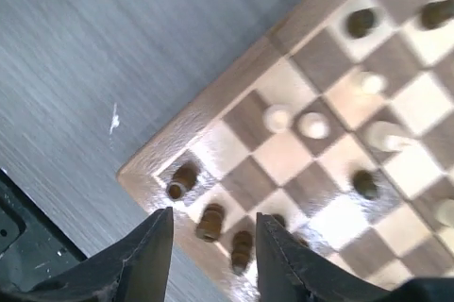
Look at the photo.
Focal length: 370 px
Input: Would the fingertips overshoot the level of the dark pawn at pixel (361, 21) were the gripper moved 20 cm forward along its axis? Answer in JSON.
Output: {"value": true}
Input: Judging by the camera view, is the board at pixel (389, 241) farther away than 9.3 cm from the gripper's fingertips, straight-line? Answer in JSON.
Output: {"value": true}
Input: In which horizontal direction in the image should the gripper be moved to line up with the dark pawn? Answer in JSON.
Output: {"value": "right"}
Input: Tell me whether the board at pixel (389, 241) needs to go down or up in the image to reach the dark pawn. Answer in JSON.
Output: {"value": "up"}
